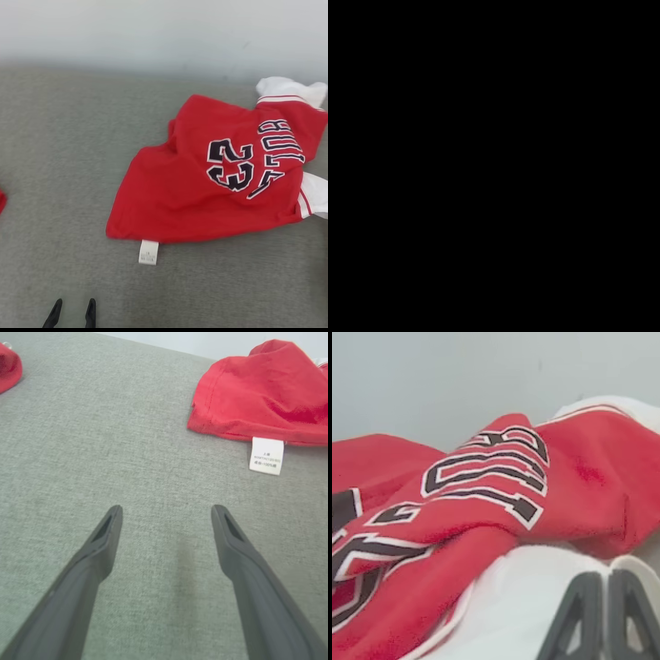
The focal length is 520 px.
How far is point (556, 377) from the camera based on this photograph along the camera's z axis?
1.710ft

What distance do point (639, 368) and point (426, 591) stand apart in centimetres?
38.3

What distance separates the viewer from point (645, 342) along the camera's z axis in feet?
1.560

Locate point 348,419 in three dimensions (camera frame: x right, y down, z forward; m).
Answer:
(-0.152, -0.079, 0.626)

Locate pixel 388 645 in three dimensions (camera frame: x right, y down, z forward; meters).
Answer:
(-0.032, 0.045, 0.161)

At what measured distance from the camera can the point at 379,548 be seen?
0.190 metres

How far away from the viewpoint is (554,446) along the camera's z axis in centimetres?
27.1

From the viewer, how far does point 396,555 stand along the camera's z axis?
0.189 m

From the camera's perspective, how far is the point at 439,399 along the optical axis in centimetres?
57.5

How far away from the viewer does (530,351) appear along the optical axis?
52.0 centimetres

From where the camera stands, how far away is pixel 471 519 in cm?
19.0

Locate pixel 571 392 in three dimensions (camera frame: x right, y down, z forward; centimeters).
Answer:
(7.4, -10.1, 52.1)

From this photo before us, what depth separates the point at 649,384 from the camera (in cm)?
48.9
